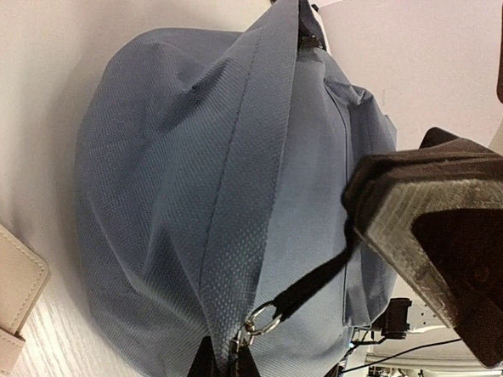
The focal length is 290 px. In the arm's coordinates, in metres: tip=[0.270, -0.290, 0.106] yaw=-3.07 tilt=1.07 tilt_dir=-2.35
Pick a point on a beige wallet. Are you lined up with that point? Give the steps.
Beige wallet: at (4, 276)
Where the gripper would land, going straight down: (183, 333)
Offset right in the image ~ -0.055 m
Offset up in the image ~ 0.018 m
Image right, in the arm's axes = (cos(yaw), sin(yaw)) = (cos(-3.07), sin(-3.07)) = (-0.997, -0.072)
Image up, in the arm's axes = (-sin(yaw), cos(yaw)) = (0.072, -0.997)
Move = offset right * image right + offset up * image up = -0.055 * (-0.997, -0.072) + 0.018 * (0.072, -0.997) = (0.056, -0.014) m
Goal = tip + move = (0.270, -0.290) + (0.056, -0.014) = (0.326, -0.304) m
Distance to move = sqrt(0.056**2 + (-0.014)**2) = 0.058 m
Lined up (within 0.02 m)? 0.058 >= 0.02, so no
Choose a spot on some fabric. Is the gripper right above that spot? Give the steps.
Fabric: at (223, 140)
Where the gripper would land, going straight down: (183, 333)
Offset right in the image ~ -0.015 m (as if seen from straight overhead; perspective puts the point's pixel right of the landing spot)
Offset up in the image ~ 0.068 m
Image right, in the arm's axes = (cos(yaw), sin(yaw)) = (cos(-3.07), sin(-3.07)) = (-0.997, -0.072)
Image up, in the arm's axes = (-sin(yaw), cos(yaw)) = (0.072, -0.997)
Move = offset right * image right + offset up * image up = -0.015 * (-0.997, -0.072) + 0.068 * (0.072, -0.997) = (0.020, -0.067) m
Goal = tip + move = (0.270, -0.290) + (0.020, -0.067) = (0.290, -0.357) m
Distance to move = sqrt(0.020**2 + (-0.067)**2) = 0.070 m
Lined up (within 0.02 m)? 0.070 >= 0.02, so no
